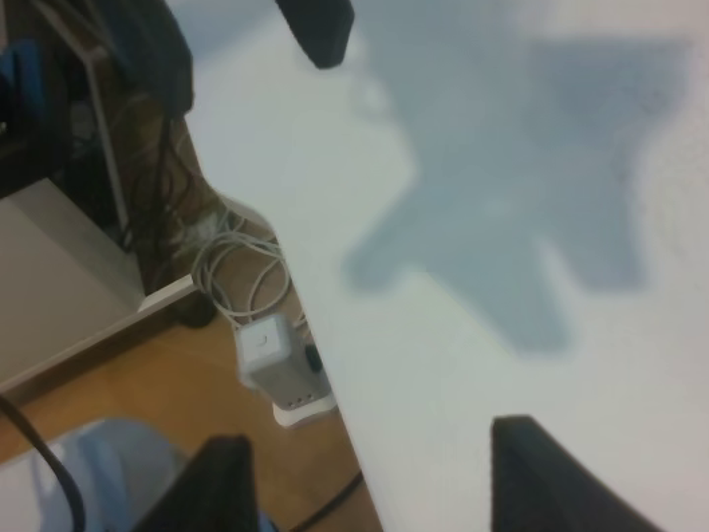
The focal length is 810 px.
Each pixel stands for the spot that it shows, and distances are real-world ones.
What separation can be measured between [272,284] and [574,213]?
0.96 meters

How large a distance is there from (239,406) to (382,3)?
0.82 m

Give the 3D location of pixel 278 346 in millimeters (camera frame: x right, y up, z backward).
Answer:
(-92, -97, -984)

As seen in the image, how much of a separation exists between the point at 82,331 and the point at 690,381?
1.00 metres

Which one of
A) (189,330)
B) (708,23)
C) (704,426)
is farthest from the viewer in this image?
(189,330)

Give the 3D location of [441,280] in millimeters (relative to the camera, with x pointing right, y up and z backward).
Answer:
(35, -6, -330)

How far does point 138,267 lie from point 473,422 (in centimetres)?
112.5

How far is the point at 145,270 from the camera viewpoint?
4.409ft

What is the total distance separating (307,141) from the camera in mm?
393

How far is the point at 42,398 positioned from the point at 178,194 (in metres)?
0.40

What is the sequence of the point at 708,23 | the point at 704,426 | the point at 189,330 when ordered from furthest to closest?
the point at 189,330 → the point at 708,23 → the point at 704,426

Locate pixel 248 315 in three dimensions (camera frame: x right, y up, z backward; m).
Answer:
(-0.160, -0.075, -1.229)

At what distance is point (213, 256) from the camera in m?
1.32

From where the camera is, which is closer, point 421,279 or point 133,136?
point 421,279

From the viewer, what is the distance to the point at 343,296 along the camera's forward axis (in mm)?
340

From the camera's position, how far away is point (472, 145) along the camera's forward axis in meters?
0.36

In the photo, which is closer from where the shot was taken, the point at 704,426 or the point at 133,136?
the point at 704,426

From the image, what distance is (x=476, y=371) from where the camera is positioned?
0.30m

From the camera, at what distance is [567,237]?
0.32 metres

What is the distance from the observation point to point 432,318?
32.2cm

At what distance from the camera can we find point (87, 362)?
4.171 ft

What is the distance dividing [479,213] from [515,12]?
117 millimetres
